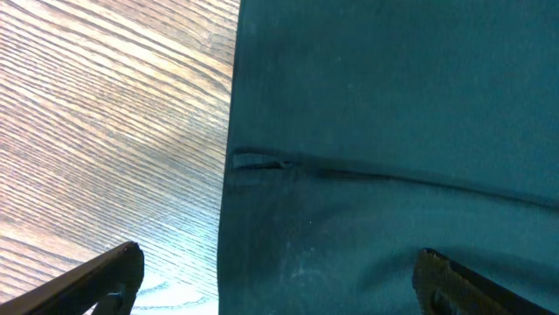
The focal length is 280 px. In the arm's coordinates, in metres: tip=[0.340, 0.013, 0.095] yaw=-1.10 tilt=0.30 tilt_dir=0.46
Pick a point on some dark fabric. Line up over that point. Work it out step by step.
Dark fabric: pixel (393, 147)
Where the gripper would land: (279, 184)
Offset right in the picture ≈ 0.077 m
Offset up in the picture ≈ 0.026 m
Picture right, in the arm's axes = (cos(yaw), sin(yaw)) = (cos(-1.10), sin(-1.10)) = (0.454, -0.891)
Picture up, in the arm's axes = (-sin(yaw), cos(yaw)) = (0.891, 0.454)
Move = offset right × picture right + offset up × picture up = 0.077 × (0.454, -0.891) + 0.026 × (0.891, 0.454) = (0.058, -0.057) m
New position = tip + move = (0.340, 0.013) + (0.058, -0.057) = (0.398, -0.044) m
Distance to move = √(0.058² + (-0.057)²) = 0.081 m
Lined up before the move (within 0.02 m)? 0.081 ≥ 0.02, so no
